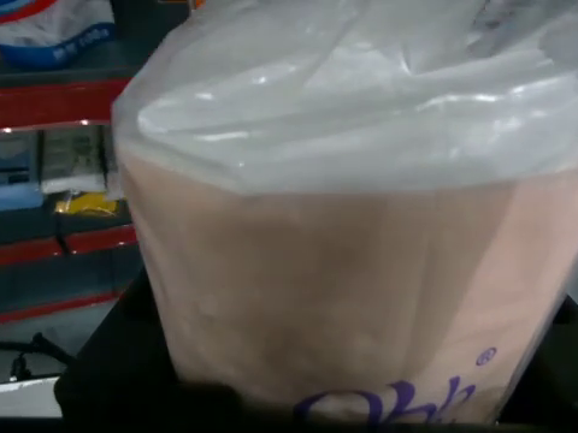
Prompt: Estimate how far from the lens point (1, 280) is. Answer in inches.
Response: about 39.6in

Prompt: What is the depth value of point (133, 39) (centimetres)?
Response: about 34.9cm

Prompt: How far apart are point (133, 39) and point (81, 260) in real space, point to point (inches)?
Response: about 33.6in

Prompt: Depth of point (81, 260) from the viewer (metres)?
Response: about 1.046m

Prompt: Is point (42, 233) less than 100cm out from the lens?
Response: yes

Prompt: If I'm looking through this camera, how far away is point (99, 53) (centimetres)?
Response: about 33.8cm

